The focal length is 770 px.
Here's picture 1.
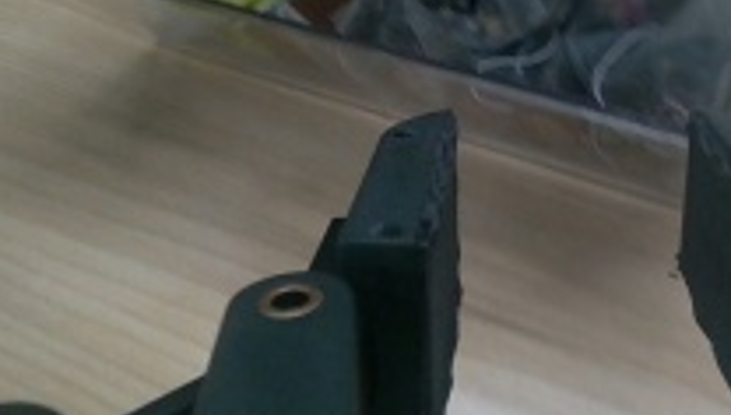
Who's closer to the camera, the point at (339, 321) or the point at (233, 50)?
the point at (339, 321)

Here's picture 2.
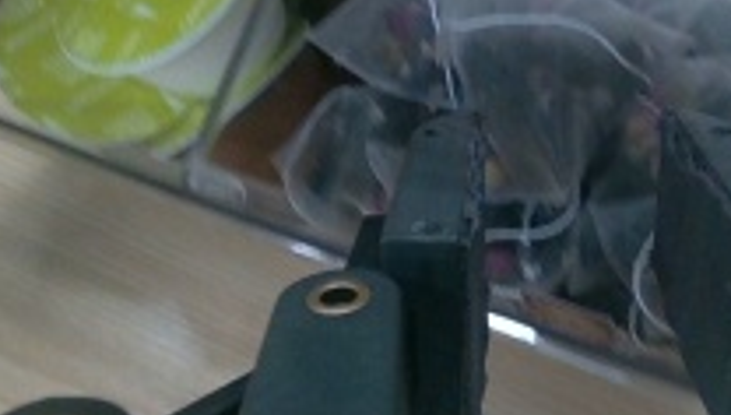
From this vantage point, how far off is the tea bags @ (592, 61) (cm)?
roughly 16.5 centimeters

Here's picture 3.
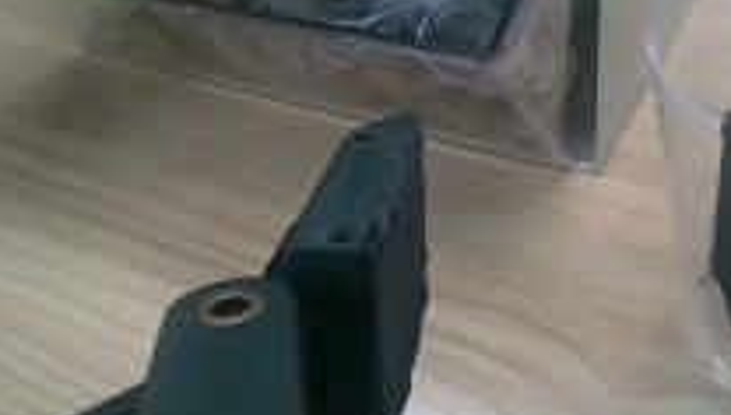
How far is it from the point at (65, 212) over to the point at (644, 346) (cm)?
roughly 21.1 centimeters

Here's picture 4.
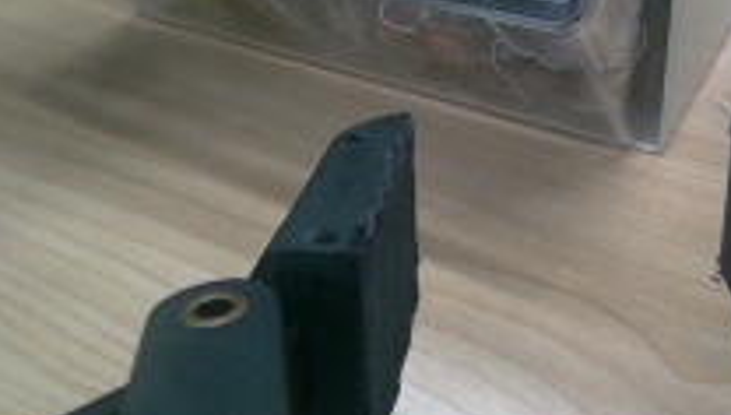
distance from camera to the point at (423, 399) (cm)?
roughly 19.9 centimeters

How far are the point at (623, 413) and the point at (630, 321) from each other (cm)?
roughly 2.6 centimeters

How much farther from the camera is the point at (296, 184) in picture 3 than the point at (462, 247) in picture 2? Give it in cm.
20.7 centimeters

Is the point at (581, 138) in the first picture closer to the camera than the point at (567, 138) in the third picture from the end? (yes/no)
no

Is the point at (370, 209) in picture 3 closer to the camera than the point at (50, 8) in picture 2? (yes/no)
yes

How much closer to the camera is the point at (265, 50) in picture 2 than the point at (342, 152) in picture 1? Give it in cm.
10.5 centimeters

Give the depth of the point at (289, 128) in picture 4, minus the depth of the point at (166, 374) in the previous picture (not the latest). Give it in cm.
22.4 centimeters

